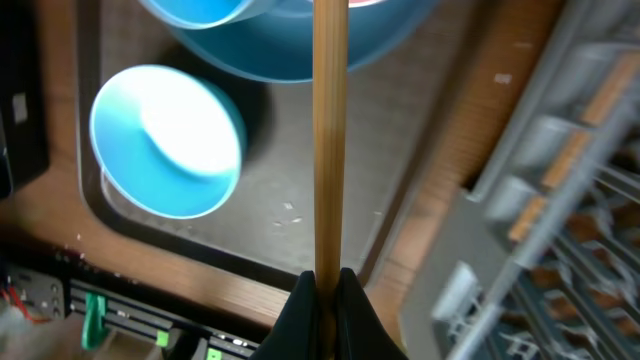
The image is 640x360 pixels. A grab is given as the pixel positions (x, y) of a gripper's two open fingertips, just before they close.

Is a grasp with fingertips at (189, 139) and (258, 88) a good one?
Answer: Yes

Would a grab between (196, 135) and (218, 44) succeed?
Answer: No

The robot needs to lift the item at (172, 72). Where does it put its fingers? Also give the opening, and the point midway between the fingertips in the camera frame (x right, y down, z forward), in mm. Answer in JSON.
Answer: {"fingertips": [[133, 58], [173, 123]], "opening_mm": 55, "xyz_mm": [-130, -69, 257]}

